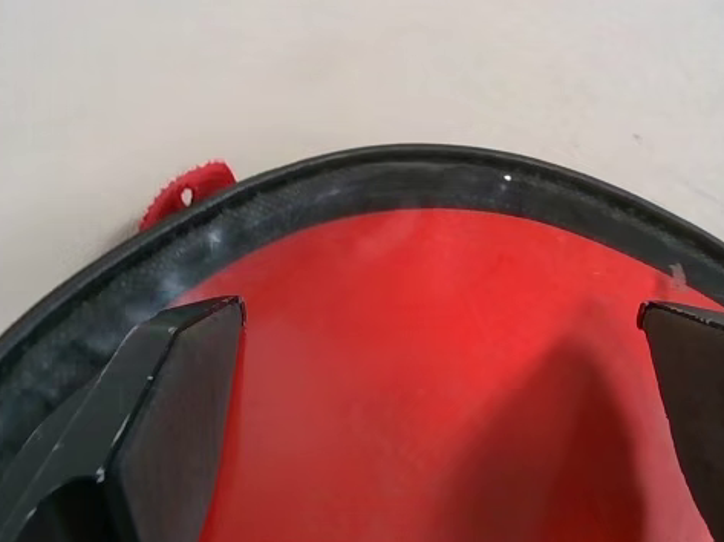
What distance is pixel (x=603, y=423) from the camera at (centimetres)? Answer in JSON. -> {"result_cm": 10.8}
Guess how far pixel (x=426, y=530) is from the lens. In centimetres, please. Answer in JSON. -> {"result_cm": 9.4}
How far back from the lens is pixel (x=634, y=300) (centimetres)? Answer in JSON. -> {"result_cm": 12.4}
